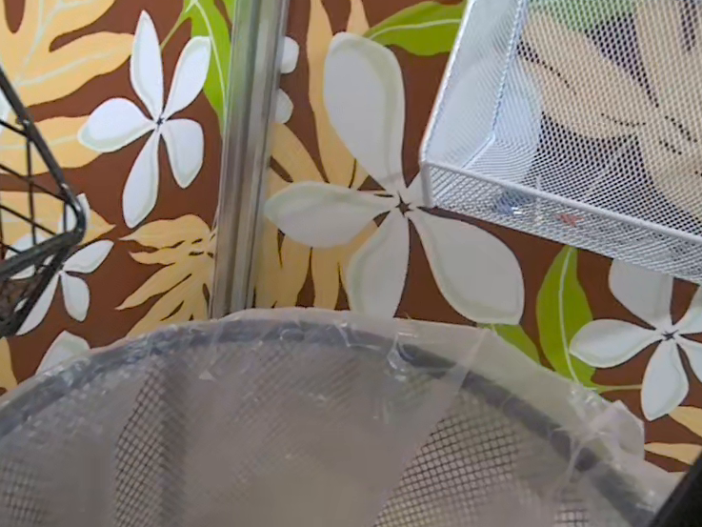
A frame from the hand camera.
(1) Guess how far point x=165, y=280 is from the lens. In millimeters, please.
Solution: 579mm
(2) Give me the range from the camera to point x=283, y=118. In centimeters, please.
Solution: 59.7cm
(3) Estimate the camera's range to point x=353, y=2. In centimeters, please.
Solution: 52.9cm
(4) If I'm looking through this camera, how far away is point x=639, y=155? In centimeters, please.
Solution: 46.9cm
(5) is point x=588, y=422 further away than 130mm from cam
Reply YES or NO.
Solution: YES
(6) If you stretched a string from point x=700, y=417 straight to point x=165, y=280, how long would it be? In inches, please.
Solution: 18.3in
